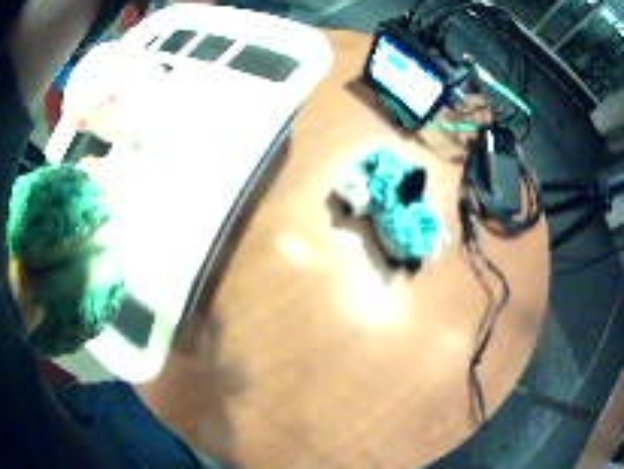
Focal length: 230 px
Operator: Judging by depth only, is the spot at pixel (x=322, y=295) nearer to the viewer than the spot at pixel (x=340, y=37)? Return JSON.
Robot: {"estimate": true}
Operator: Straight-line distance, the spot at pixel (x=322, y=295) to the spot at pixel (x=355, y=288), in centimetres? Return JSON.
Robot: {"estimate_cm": 4.0}
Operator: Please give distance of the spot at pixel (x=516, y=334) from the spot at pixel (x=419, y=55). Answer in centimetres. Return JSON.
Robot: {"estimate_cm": 42.4}
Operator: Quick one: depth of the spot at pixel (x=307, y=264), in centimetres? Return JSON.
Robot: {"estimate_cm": 26.9}
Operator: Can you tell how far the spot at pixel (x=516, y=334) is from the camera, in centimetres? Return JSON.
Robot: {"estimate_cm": 25.5}
